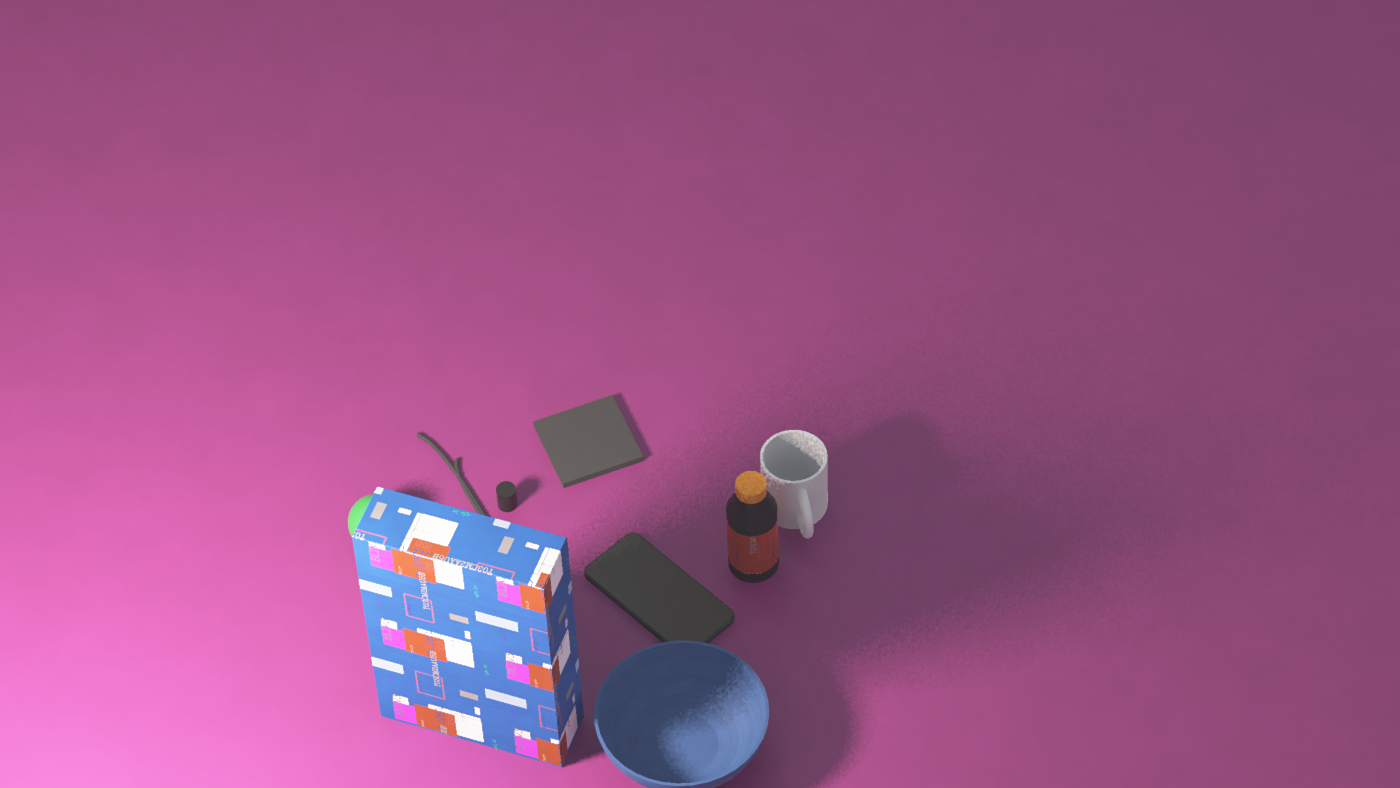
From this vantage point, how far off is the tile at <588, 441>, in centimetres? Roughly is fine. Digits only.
416
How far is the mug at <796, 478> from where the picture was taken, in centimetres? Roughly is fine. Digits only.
413
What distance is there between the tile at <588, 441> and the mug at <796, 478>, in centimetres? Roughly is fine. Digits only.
21
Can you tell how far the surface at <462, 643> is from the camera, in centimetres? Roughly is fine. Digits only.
382
